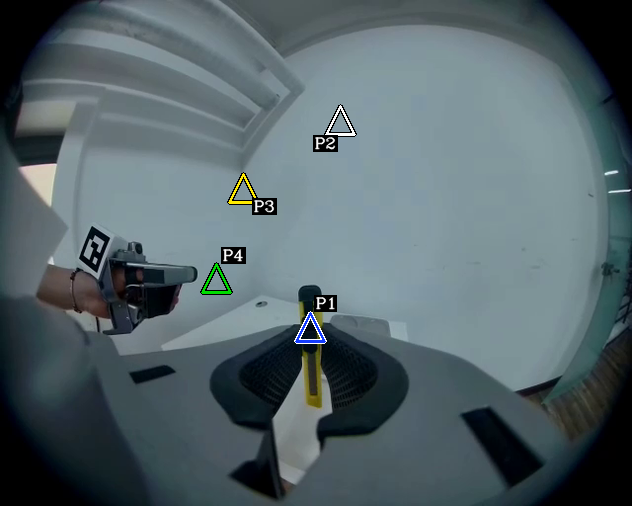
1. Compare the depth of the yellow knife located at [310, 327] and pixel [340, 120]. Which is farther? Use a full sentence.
In terms of distance to the camera, between the yellow knife located at [310, 327] and pixel [340, 120] the larger belongs to pixel [340, 120].
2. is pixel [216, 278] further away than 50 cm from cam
yep
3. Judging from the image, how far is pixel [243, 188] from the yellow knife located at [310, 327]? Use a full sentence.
The Euclidean distance from pixel [243, 188] to the yellow knife located at [310, 327] measures 106.4 cm.
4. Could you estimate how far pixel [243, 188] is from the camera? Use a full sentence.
In this image, the depth of pixel [243, 188] is roughly 91.3 cm.
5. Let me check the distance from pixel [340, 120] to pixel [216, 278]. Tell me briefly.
The straight-line distance between pixel [340, 120] and pixel [216, 278] is 108.3 cm.
